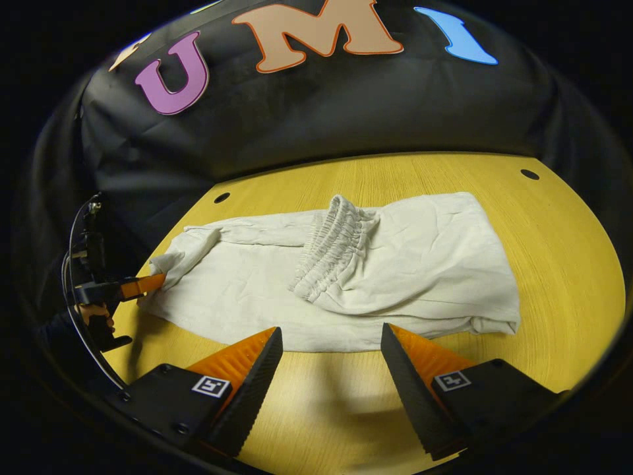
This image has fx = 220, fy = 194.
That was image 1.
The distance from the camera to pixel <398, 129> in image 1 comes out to 44.1cm.
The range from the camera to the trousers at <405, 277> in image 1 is 18.8cm.
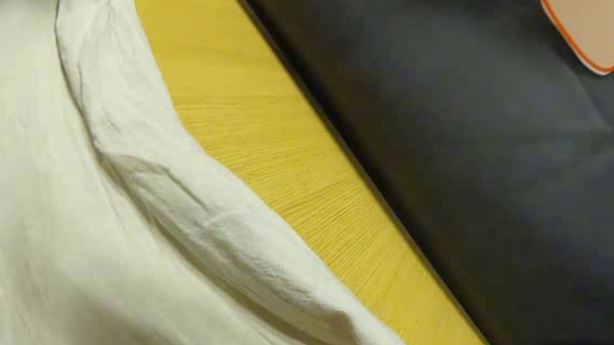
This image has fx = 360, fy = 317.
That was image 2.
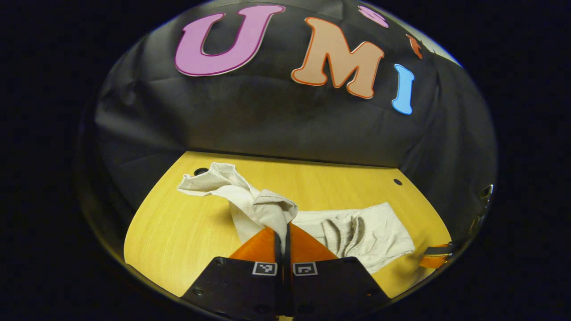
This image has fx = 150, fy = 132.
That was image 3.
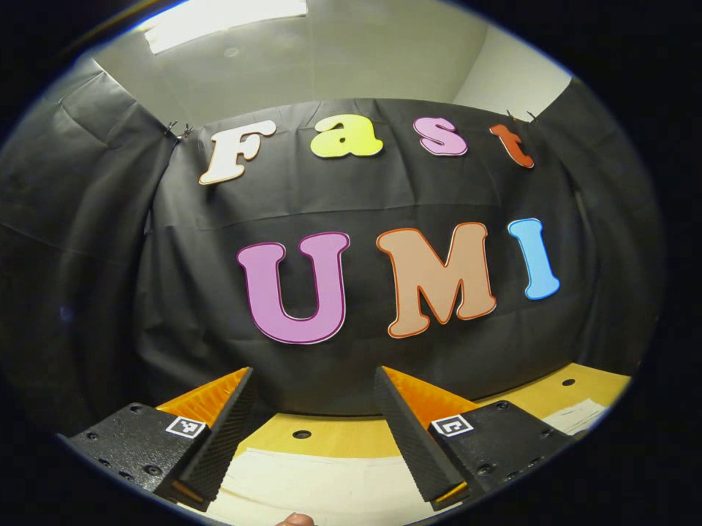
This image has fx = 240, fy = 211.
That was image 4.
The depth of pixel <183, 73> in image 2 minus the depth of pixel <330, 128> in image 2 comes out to -16.8cm.
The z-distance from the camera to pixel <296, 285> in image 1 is 22.2cm.
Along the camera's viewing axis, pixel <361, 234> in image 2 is 39.1cm out.
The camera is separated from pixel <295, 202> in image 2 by 34.2cm.
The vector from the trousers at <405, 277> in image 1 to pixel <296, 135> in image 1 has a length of 50.1cm.
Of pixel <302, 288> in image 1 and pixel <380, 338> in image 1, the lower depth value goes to pixel <380, 338> in image 1.
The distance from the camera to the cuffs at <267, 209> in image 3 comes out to 13.8cm.
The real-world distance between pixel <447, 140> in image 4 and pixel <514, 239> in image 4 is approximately 44.8cm.
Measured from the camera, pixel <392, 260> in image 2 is 40.5cm away.
